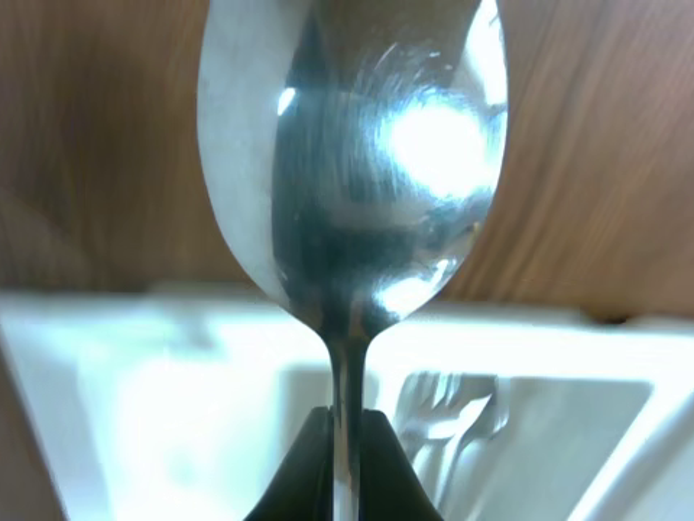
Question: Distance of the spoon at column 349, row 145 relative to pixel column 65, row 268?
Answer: approx. 159mm

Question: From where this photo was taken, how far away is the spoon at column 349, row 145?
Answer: approx. 72mm

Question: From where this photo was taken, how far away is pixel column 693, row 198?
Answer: approx. 184mm

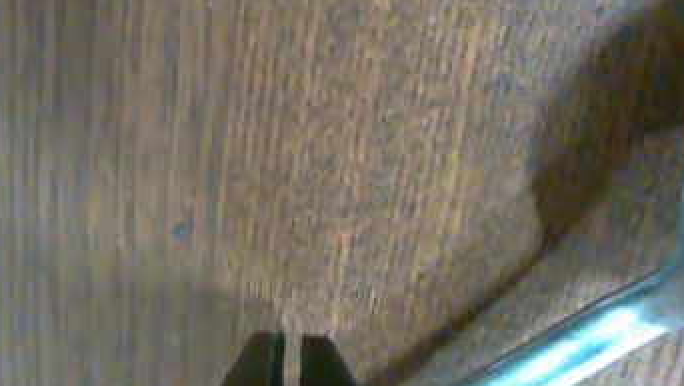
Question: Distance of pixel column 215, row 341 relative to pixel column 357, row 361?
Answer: approx. 25mm

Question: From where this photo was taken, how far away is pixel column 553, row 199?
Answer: approx. 96mm

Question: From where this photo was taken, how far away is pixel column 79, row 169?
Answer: approx. 108mm

